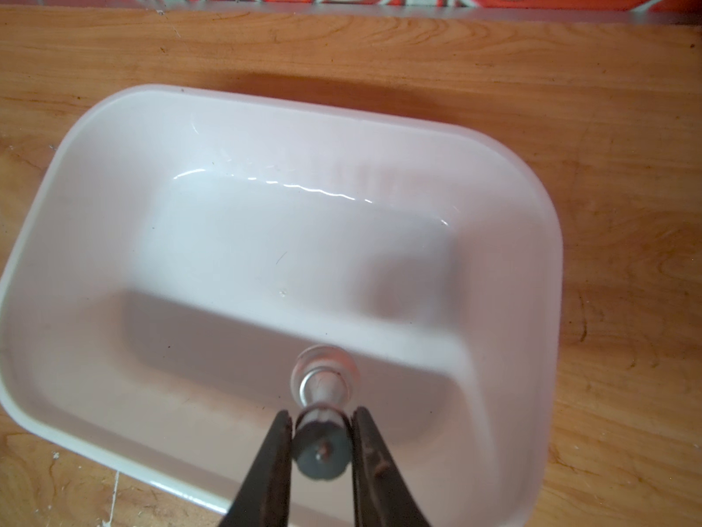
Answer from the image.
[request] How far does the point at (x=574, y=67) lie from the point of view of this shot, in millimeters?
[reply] 216 mm
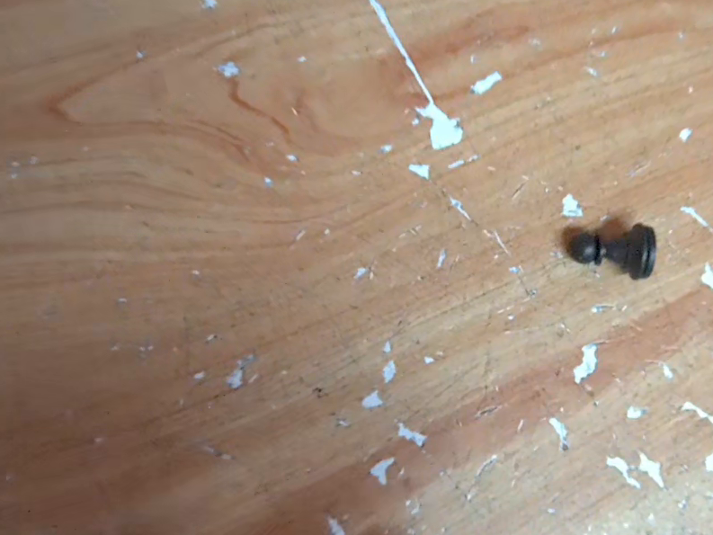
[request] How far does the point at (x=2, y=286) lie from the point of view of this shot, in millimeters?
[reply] 160 mm
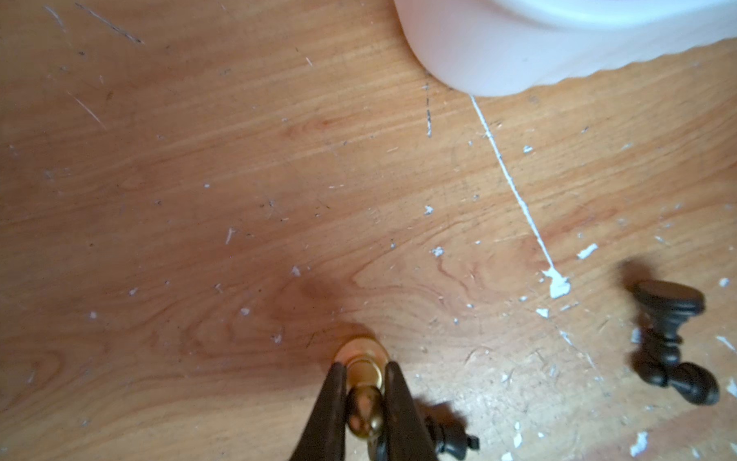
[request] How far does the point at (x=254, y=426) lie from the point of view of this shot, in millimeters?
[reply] 119 mm
